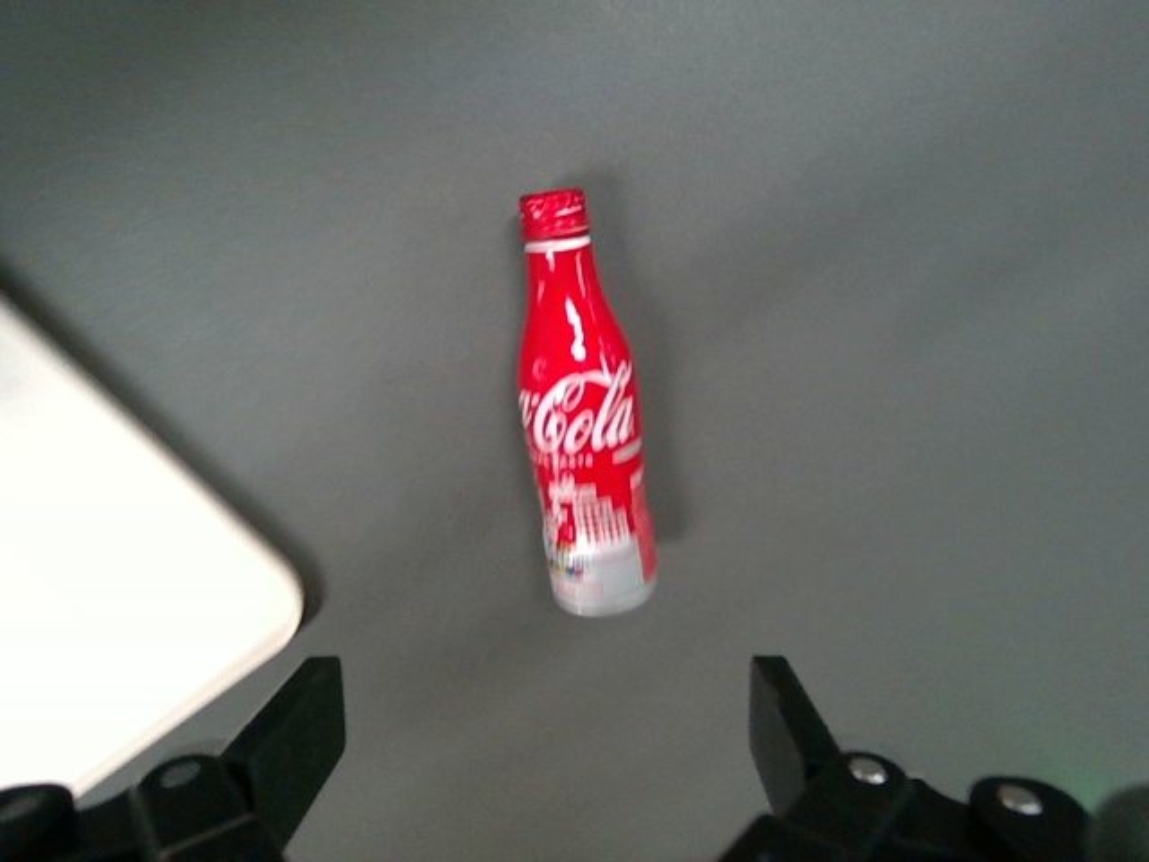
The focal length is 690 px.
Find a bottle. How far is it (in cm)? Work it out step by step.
Pixel: (577, 367)
Endpoints: (548, 191), (609, 612)
Size in pixels = sqrt((609 - 548)^2 + (612 - 191)^2) = 425 px
Actual size: about 18.0 cm
Depth = focal length * actual size / size in pixels = 690 * 18.0 / 425 = 29.2 cm
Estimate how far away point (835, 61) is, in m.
0.29
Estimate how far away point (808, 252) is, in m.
0.32
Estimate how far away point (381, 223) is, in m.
0.30
